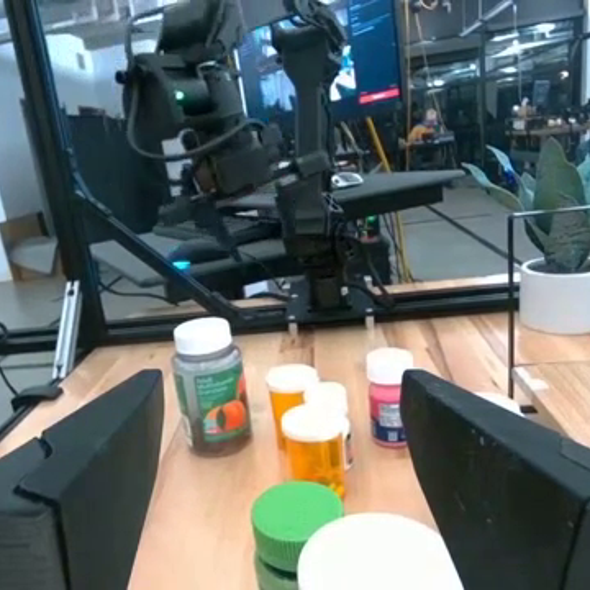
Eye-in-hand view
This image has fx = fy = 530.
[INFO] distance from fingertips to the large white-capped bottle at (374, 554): 10.6 centimeters
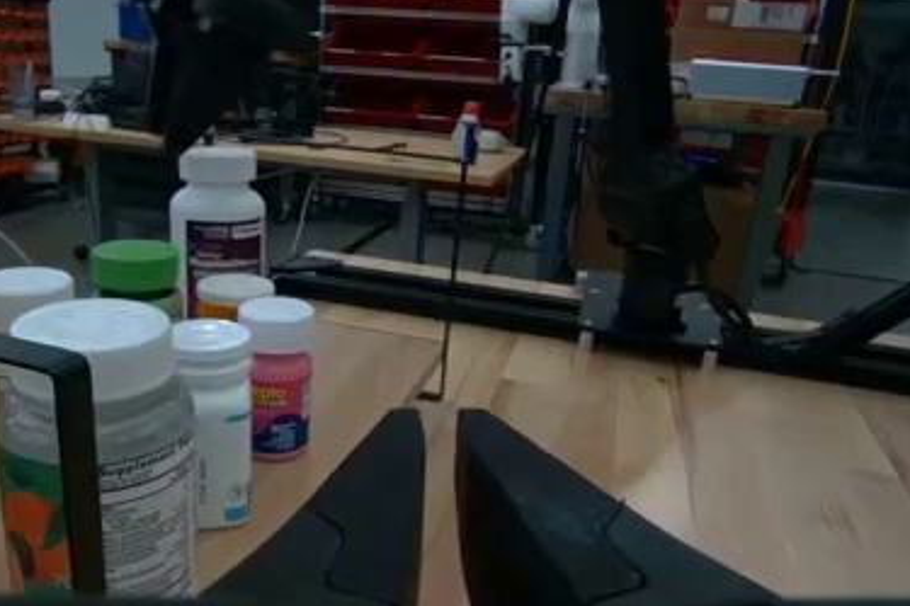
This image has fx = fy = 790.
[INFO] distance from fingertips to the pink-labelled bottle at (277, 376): 29.4 centimeters
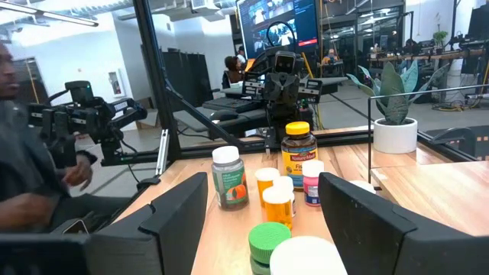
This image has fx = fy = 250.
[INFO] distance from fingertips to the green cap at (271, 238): 16.4 centimeters
